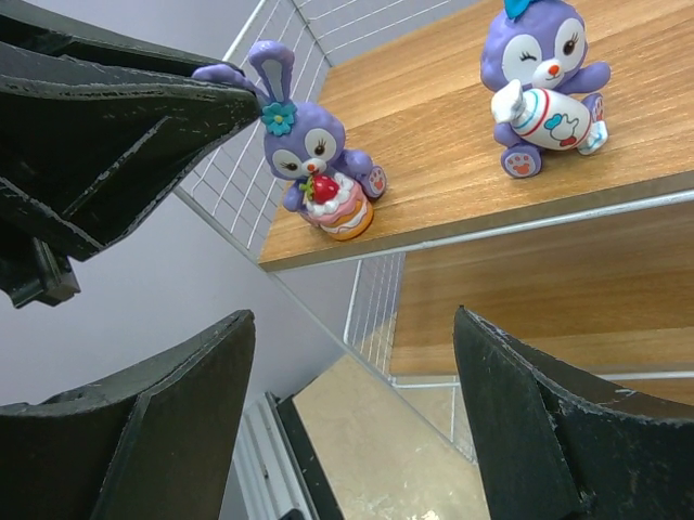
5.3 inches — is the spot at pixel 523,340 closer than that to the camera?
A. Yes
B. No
B
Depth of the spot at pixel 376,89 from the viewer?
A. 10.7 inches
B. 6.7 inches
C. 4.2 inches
A
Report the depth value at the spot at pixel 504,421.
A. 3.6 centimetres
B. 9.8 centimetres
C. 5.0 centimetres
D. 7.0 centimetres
B
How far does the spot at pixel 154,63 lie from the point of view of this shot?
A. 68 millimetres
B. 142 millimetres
B
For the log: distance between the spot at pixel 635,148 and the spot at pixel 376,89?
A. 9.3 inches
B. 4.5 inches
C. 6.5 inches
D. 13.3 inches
C
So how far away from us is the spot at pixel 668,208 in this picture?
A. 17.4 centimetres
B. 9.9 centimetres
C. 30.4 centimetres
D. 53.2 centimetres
C
